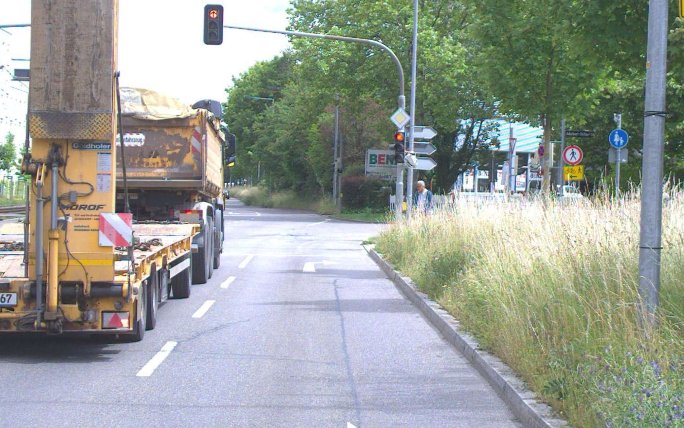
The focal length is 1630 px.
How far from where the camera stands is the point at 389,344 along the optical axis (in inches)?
639

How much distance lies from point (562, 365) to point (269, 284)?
16.2 m

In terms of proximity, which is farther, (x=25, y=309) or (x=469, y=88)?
(x=469, y=88)

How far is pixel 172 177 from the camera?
81.9ft

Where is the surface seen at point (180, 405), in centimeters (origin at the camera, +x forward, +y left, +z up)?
(1169, 116, -137)

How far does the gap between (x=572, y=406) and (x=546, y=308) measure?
134 inches

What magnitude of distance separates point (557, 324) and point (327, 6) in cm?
6701

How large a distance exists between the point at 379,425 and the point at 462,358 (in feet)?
13.1

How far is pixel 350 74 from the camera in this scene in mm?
77868

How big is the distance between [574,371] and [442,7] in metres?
68.1

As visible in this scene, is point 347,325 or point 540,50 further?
point 540,50

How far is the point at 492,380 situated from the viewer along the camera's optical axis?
1301 cm

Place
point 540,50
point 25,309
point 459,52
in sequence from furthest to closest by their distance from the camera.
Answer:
point 459,52
point 540,50
point 25,309

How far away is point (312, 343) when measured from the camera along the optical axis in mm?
16250

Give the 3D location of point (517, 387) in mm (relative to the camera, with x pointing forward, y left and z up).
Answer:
(11702, -1264, -1236)

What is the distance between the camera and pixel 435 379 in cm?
1321

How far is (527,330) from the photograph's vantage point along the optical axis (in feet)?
40.1

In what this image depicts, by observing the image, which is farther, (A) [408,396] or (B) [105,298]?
(B) [105,298]

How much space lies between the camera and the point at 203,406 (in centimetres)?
1171

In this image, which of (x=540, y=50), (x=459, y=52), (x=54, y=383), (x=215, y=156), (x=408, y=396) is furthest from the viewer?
(x=459, y=52)

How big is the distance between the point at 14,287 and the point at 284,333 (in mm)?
4050

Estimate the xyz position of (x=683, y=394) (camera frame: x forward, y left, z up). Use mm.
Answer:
(7328, -1534, -809)

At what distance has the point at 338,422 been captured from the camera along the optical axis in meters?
10.9
